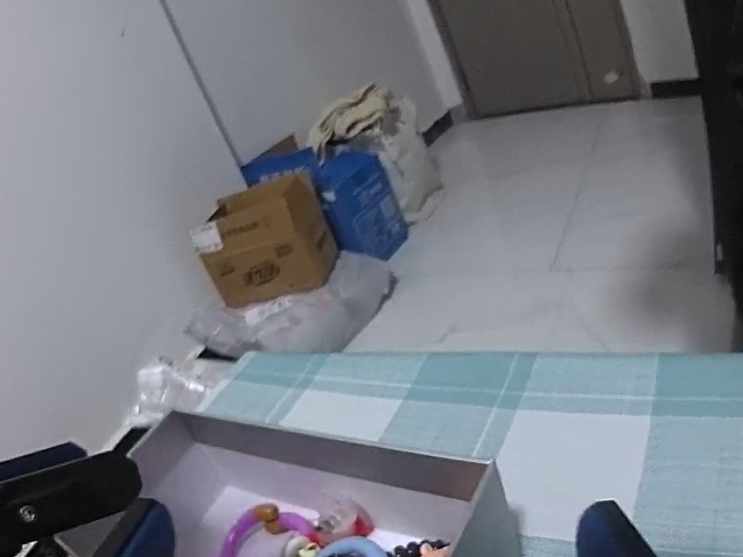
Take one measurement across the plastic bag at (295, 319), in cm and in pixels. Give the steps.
Actual span ≈ 43.8 cm
Endpoints: (217, 351), (392, 280)
Span in the image = sqrt((392 - 217)^2 + (351 - 280)^2) = 189 px
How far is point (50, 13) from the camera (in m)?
0.84
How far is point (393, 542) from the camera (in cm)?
23.0
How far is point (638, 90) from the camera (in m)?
1.94
